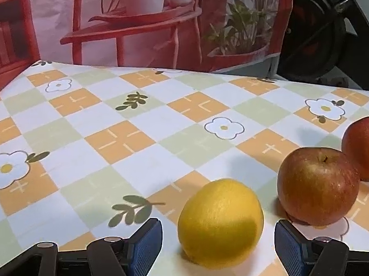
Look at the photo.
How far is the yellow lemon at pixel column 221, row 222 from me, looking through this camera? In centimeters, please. The yellow lemon at pixel column 221, row 222 has a depth from the camera of 17.9 cm.
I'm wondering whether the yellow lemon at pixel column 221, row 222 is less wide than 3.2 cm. No
